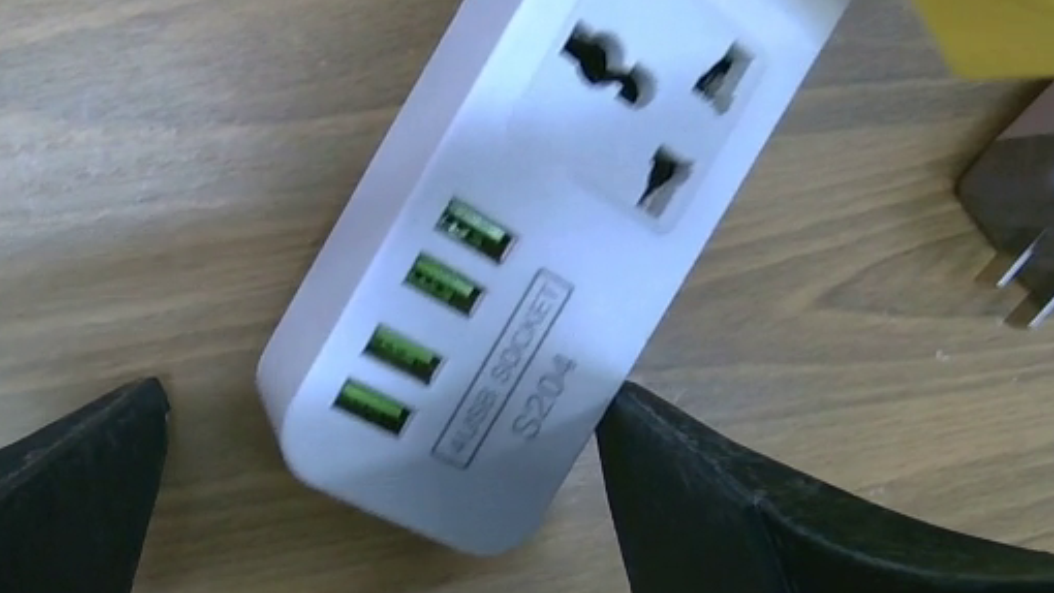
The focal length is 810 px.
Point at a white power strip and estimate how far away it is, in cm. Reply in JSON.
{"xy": [647, 17], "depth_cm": 12.2}
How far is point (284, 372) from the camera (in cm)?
13.2
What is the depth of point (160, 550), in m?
0.156
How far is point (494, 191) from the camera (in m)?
0.122
